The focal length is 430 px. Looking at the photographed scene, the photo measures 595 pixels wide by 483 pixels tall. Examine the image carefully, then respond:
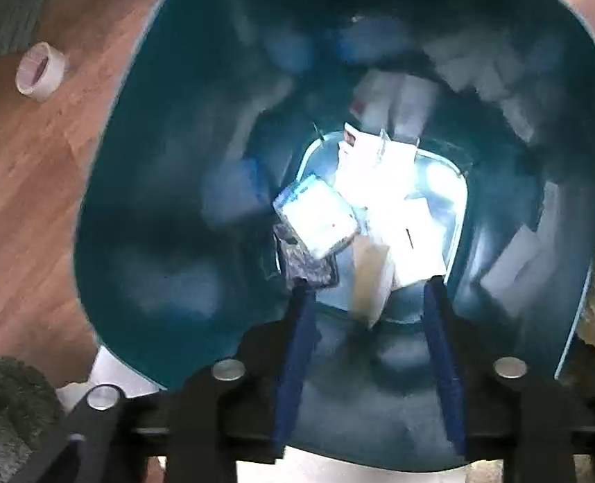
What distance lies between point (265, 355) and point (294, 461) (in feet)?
1.376

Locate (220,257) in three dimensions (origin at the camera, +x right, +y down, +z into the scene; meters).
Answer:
(-0.063, 0.014, 0.346)

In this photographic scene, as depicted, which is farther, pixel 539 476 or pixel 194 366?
pixel 194 366

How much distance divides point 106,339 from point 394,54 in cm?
24.9

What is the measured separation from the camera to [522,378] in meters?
0.073

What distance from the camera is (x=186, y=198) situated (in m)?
0.287

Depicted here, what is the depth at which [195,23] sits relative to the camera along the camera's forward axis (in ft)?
0.703

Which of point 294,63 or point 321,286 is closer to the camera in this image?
point 294,63

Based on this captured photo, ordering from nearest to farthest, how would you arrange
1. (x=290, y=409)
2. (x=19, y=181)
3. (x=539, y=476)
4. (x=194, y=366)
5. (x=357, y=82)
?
(x=539, y=476), (x=290, y=409), (x=194, y=366), (x=357, y=82), (x=19, y=181)

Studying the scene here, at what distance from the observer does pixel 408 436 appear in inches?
6.94

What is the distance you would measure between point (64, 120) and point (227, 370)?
0.604 meters

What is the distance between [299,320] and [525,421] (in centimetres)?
5.8

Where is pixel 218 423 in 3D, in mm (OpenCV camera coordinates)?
(-15, 33, 72)

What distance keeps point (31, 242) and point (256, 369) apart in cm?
61.2

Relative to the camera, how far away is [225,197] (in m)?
0.345

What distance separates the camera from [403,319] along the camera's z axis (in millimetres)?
414

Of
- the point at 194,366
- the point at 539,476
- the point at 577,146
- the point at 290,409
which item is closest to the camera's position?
the point at 539,476

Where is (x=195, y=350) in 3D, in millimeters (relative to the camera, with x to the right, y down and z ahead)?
(-56, 60, 222)

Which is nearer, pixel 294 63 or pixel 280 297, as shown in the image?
pixel 294 63

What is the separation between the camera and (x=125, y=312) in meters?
0.208

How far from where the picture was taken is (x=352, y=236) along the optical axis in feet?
1.352

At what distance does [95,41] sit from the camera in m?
0.544

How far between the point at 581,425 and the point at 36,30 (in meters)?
0.837
